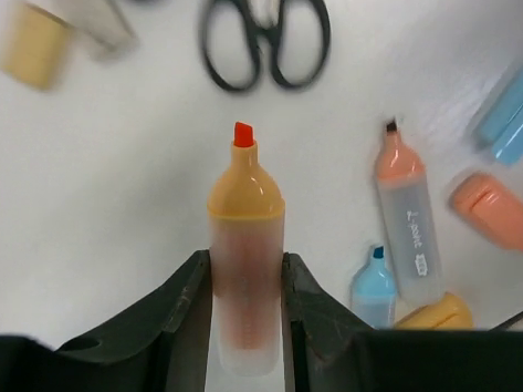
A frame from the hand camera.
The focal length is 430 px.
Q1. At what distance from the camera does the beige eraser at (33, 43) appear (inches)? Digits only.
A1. 7.6

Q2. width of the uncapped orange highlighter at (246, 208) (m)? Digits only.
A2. 0.023

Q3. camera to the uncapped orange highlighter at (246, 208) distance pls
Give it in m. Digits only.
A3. 0.127

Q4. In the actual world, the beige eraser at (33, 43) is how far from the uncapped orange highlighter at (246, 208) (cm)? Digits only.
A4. 14.0

